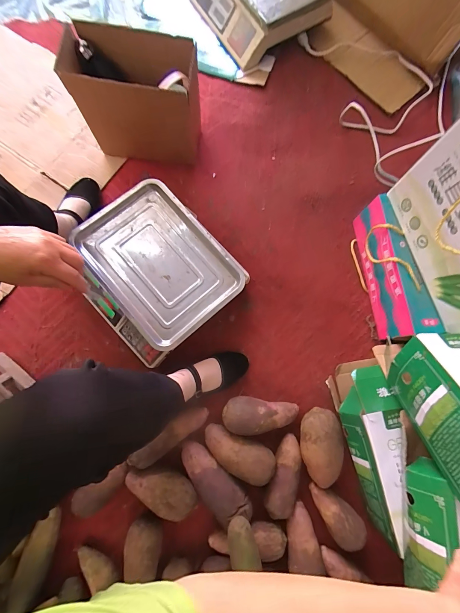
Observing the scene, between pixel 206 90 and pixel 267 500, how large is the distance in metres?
1.117

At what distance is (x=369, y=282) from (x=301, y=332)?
0.748ft

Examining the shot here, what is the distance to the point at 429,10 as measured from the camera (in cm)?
78.3

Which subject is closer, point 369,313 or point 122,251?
point 122,251

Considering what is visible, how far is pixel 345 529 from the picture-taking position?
1.944 feet

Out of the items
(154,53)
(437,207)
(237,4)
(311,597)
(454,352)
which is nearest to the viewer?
(311,597)

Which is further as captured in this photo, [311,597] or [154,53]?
[154,53]

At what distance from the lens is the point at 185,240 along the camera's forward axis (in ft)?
2.140

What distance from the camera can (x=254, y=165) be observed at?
813mm

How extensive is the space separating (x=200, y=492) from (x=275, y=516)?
0.172 m

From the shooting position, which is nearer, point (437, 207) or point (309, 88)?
point (437, 207)

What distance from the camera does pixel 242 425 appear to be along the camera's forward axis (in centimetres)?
62.4

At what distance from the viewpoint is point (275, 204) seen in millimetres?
791

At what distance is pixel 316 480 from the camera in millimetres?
623

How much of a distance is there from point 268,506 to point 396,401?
1.166 feet

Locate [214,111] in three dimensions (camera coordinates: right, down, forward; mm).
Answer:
(-47, -581, 835)

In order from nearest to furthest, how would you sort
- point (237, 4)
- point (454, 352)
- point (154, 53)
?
point (454, 352)
point (154, 53)
point (237, 4)

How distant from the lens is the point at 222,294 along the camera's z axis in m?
0.636

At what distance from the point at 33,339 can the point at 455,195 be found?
3.226ft

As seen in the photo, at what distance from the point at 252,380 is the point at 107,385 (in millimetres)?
346

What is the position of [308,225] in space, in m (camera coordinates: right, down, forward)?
(0.219, -0.225, 0.778)

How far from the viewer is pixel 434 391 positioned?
45.4 centimetres

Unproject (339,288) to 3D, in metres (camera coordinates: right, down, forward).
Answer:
(0.290, -0.047, 0.744)
